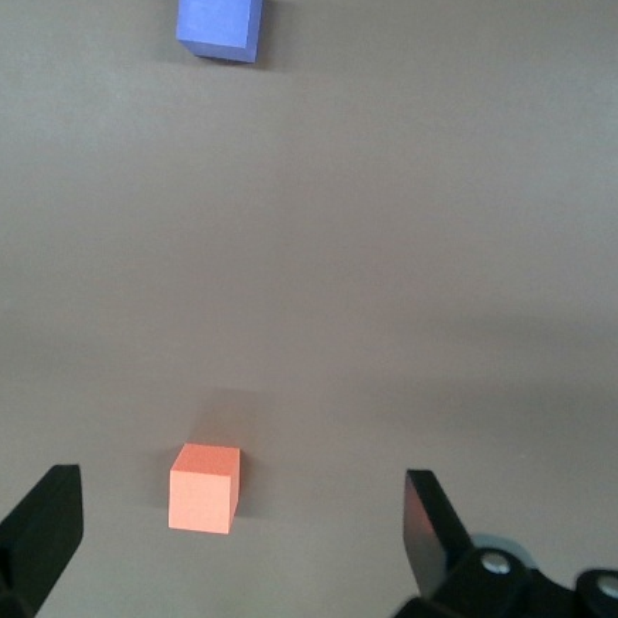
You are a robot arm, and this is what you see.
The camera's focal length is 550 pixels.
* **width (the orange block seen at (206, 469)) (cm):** 6.5
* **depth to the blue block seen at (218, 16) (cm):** 44.7
